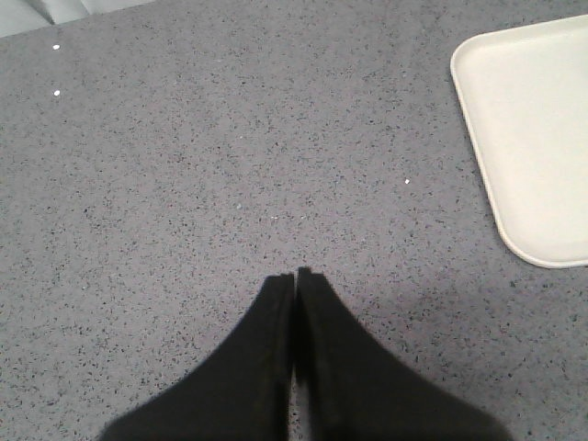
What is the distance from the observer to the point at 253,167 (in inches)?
16.09

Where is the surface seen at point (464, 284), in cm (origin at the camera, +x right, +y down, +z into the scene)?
(12.1, 6.0, 32.4)

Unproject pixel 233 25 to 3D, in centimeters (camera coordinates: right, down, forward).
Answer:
(-6.8, -19.5, 50.4)

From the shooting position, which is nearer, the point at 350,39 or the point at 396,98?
the point at 396,98

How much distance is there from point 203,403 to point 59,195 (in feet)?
1.420

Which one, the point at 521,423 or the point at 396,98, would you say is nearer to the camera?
the point at 521,423

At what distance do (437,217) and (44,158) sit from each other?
38.9 centimetres

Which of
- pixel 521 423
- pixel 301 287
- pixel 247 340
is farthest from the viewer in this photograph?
pixel 521 423

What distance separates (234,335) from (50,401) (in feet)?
1.101

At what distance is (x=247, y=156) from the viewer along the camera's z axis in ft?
1.364

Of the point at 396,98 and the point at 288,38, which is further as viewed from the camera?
the point at 288,38

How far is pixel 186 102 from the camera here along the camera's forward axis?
0.463 metres

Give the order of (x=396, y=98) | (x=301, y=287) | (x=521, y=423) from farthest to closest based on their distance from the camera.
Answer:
(x=396, y=98), (x=521, y=423), (x=301, y=287)

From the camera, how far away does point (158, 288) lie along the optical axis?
0.371 meters

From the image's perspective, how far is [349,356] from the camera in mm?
78

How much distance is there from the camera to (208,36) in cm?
50.4

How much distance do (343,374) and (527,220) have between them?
0.310 m

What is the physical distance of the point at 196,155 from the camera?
0.428 meters

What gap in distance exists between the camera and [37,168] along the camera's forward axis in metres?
0.460

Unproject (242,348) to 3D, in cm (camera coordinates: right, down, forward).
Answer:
(-0.9, 2.7, 8.1)

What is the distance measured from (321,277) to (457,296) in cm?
23.4

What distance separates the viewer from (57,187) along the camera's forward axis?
0.443 metres

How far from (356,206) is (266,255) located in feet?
0.274
